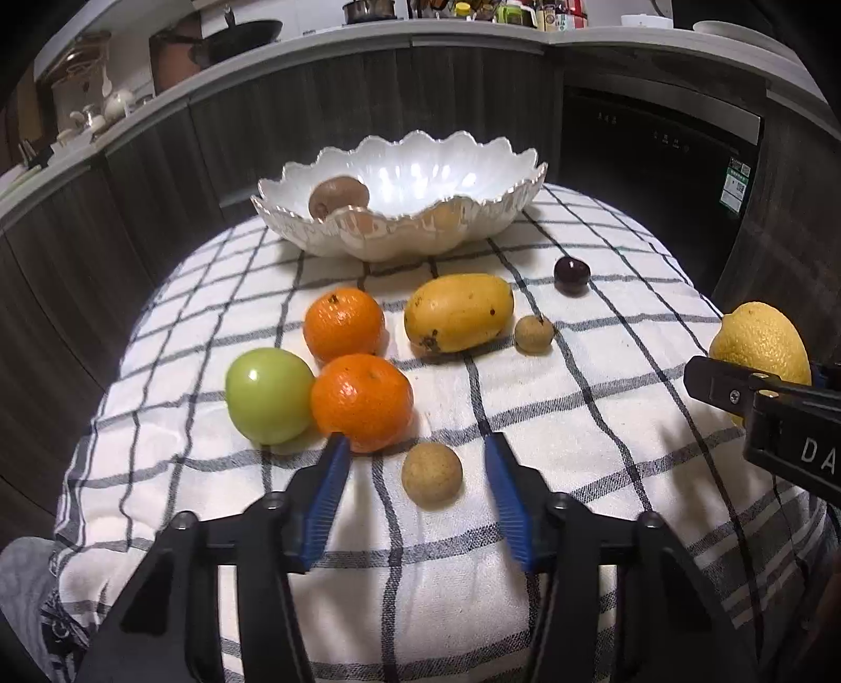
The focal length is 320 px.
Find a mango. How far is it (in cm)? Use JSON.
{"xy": [459, 311], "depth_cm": 16.9}
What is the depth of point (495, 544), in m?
0.114
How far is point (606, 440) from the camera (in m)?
0.140
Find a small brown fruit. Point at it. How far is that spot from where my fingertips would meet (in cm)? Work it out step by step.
Where the fingertips would meet: pixel (416, 441), depth ≈ 13.1 cm
Small brown fruit: pixel (431, 474), depth ≈ 12.0 cm
Forward = object depth - fingertip depth = 12.0 - 13.1 = -1.1 cm
Right of the fingertips ≈ 0.6 cm
Down from the fingertips ≈ 1.1 cm
Total distance = √(forward² + right² + down²) = √((-1.1)² + 0.6² + 1.1²) = 1.7 cm
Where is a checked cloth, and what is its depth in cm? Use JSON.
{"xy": [605, 421], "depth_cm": 14.8}
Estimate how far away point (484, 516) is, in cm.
12.3
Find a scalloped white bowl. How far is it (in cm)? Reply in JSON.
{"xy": [489, 210], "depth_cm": 20.4}
